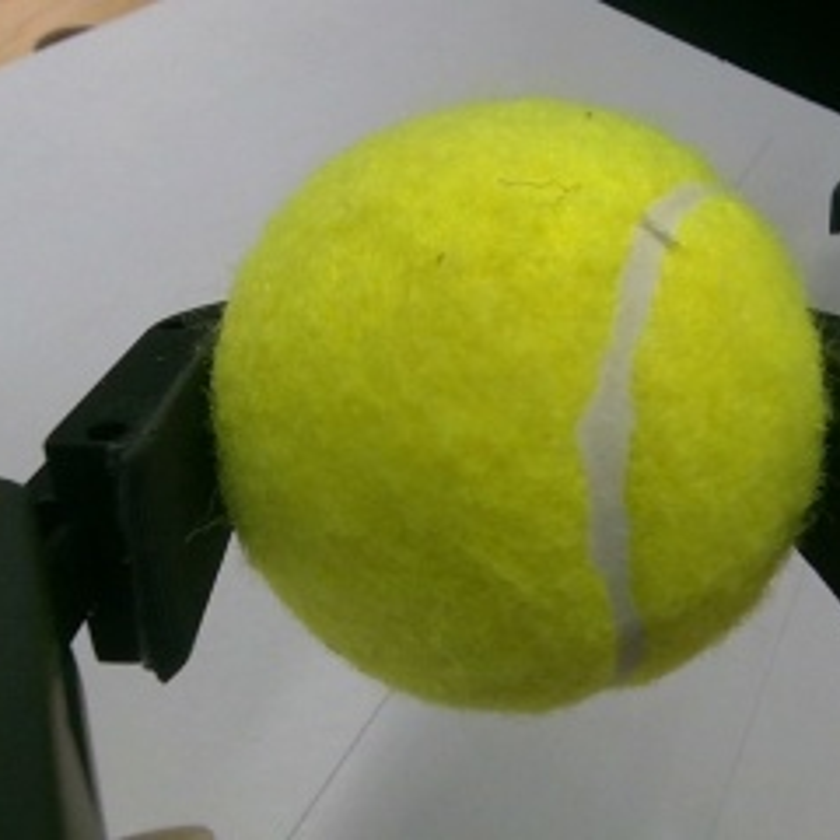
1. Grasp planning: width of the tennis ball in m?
Approximately 0.054 m.
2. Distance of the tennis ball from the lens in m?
Estimated at 0.054 m.
